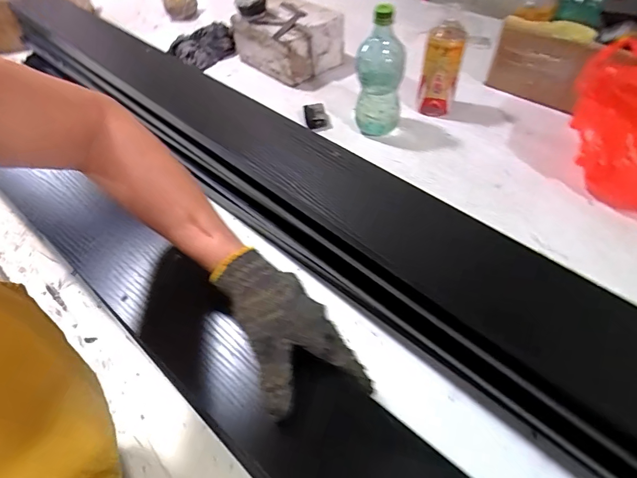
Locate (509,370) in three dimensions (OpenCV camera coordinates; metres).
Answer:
(0.164, 0.113, 0.329)

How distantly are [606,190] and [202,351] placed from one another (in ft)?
1.898

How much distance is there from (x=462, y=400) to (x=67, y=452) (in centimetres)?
35.6

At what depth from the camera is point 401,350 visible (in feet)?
1.479

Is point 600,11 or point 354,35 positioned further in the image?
point 354,35

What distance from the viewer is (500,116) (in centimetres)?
70.8

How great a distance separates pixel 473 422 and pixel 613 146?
1.354ft

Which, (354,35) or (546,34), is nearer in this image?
(546,34)

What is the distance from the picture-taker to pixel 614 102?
532mm

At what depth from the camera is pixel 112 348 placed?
482 mm

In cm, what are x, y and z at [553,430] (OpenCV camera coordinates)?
(20.3, 16.6, 33.2)

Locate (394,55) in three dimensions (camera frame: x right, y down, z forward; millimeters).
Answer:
(126, -305, 636)

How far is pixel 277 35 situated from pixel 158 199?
58.3cm

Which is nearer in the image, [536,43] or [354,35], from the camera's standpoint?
[536,43]

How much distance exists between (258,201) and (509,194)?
38.9cm

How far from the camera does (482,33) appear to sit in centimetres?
89.1

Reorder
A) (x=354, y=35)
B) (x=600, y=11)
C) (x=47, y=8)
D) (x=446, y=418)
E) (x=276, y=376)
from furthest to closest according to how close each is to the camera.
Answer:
(x=354, y=35) > (x=47, y=8) > (x=600, y=11) > (x=446, y=418) > (x=276, y=376)

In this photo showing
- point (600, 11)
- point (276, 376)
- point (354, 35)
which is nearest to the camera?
point (276, 376)

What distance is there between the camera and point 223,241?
34.5cm

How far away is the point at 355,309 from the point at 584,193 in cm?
38.9

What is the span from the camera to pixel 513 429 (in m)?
0.389

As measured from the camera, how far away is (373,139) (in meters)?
0.707

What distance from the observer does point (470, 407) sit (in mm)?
404
